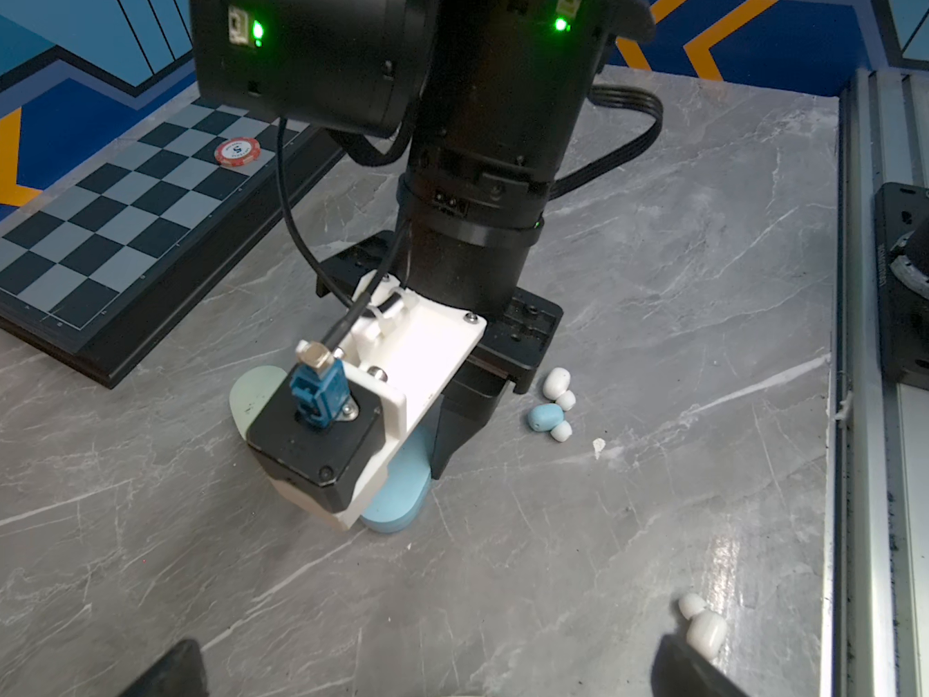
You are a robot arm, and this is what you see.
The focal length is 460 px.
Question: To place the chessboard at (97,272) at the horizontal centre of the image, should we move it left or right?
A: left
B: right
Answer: B

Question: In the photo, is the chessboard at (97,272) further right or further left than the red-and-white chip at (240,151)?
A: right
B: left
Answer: B

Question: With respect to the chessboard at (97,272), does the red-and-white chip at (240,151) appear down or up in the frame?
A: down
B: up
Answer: B

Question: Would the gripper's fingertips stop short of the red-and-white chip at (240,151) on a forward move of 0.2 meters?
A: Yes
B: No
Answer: A

